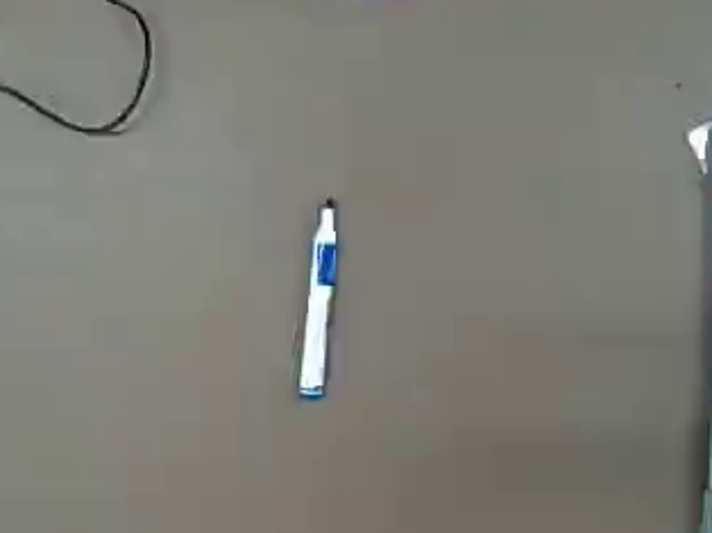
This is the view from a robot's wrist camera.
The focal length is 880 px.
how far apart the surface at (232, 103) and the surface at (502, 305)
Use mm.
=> 228 mm.
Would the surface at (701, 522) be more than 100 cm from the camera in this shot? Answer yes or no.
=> No.
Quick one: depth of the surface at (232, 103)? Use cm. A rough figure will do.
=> 60 cm.
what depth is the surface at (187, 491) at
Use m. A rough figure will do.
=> 0.61 m.
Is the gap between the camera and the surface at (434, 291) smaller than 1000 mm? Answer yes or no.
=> Yes.
